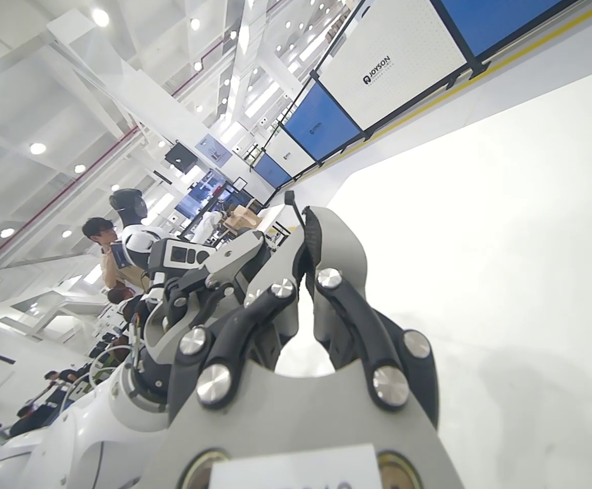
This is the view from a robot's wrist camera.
Say how far the point at (565, 357) is from the point at (548, 176). (Unit: cm)
Answer: 18.0 centimeters
Which lies at the greater depth: the point at (544, 260) or the point at (232, 331)?
Answer: The point at (544, 260)
Work out how far the point at (108, 101) is from the point at (517, 442). (Unit: cm)
Answer: 575.4 centimeters
